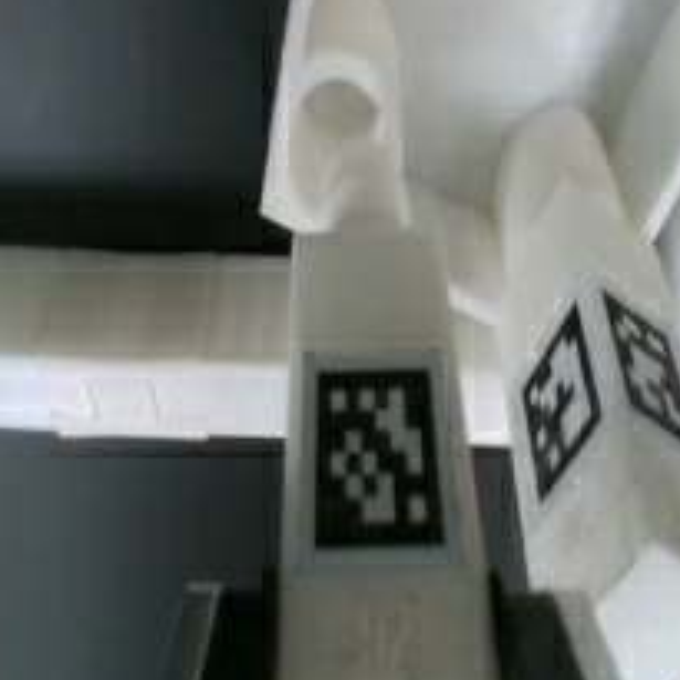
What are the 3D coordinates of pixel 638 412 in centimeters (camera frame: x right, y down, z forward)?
(5.8, 0.8, 10.1)

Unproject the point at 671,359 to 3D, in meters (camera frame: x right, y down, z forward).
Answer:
(0.071, 0.002, 0.112)

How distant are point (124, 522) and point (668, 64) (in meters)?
0.238

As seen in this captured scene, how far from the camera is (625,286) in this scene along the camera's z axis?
0.384 feet

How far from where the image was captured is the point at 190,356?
165 millimetres

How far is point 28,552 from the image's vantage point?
26.3 cm

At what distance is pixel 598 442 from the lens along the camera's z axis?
0.103 m

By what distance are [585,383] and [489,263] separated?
48 millimetres

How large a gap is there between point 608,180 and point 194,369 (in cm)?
12.2

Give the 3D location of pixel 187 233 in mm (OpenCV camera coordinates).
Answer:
(-52, -20, 181)

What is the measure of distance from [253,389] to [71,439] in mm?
108

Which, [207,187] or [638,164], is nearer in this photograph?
[638,164]

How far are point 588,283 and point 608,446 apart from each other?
0.023 m

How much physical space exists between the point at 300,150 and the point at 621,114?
0.092 meters

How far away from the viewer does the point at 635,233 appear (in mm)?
128

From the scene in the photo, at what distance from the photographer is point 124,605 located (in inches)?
11.08

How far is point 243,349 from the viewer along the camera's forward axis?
166 millimetres

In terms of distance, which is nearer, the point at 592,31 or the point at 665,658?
the point at 665,658

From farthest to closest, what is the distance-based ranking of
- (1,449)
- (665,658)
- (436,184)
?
(1,449) → (436,184) → (665,658)

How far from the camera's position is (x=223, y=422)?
17.1 cm

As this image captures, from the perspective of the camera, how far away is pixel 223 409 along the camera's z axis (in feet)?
0.554

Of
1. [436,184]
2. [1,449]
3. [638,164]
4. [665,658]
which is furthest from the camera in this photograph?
[1,449]

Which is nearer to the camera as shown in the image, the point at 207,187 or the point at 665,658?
the point at 665,658
